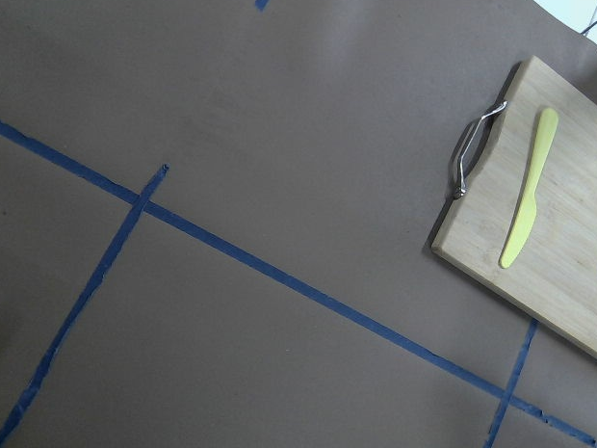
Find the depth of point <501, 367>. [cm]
45.0
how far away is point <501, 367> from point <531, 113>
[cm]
26.4
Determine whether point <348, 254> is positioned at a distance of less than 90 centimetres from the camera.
yes
